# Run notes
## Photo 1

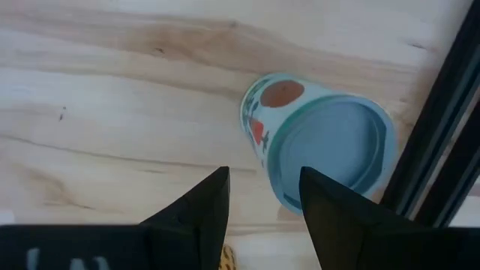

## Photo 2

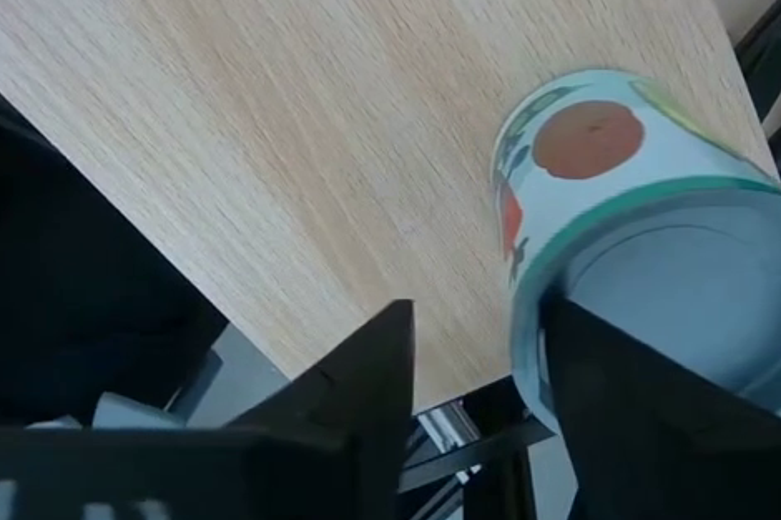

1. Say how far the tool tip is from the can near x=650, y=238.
Roughly 3.7 cm.
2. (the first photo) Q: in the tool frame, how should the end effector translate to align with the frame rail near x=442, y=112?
15.2 cm right; 0.5 cm up.
